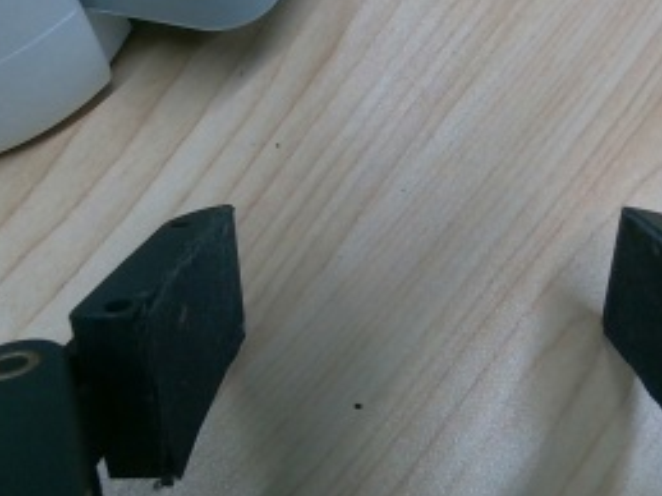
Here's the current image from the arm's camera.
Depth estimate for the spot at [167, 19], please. 113 mm.
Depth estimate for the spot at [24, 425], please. 59 mm.
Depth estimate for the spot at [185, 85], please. 133 mm.
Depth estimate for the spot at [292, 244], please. 112 mm.
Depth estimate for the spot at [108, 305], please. 68 mm.
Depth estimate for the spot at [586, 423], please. 92 mm.
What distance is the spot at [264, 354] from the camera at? 103 mm.
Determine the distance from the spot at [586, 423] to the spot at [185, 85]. 111 mm.
